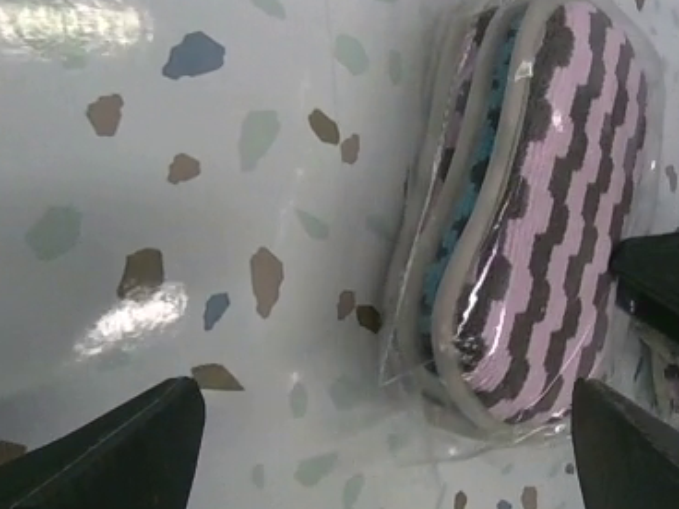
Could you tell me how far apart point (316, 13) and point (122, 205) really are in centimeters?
8.5 cm
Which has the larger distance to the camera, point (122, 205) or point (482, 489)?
point (482, 489)
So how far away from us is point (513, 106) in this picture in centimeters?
20.6 cm
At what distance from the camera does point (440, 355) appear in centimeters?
20.7 cm
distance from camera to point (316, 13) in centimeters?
22.5 cm
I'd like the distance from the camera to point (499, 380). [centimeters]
21.4 cm
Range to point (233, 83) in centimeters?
20.8 cm
